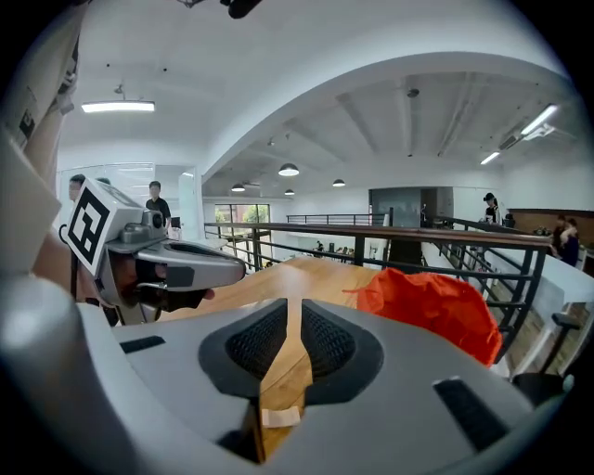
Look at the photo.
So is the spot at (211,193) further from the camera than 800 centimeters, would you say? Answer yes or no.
No.

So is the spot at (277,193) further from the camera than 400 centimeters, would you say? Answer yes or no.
Yes.

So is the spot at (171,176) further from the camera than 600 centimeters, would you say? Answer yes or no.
No.

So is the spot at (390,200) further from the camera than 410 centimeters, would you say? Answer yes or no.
Yes.

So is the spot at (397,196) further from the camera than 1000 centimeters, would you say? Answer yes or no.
No.

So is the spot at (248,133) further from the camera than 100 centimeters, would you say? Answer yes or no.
Yes.

